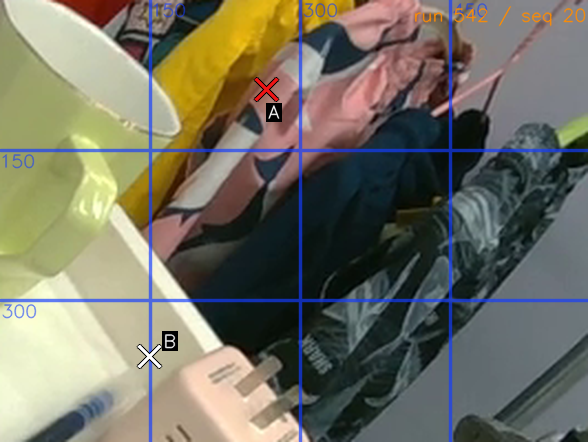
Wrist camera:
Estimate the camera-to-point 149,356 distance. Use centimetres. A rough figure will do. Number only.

40

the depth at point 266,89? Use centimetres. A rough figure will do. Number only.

52

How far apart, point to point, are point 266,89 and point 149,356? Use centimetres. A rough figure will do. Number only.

19

